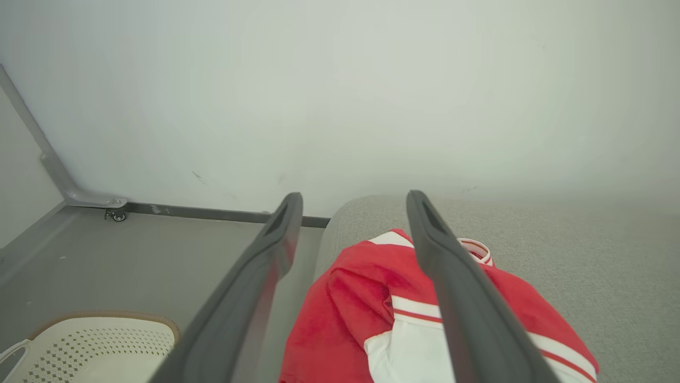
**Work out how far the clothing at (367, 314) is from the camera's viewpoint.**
about 26.6 cm

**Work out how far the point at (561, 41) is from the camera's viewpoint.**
about 51.5 cm

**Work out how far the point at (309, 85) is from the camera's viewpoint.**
about 63.8 cm

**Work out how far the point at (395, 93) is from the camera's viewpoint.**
about 63.0 cm

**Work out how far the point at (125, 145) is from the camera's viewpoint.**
about 79.9 cm

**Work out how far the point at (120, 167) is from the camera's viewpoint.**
about 85.5 cm

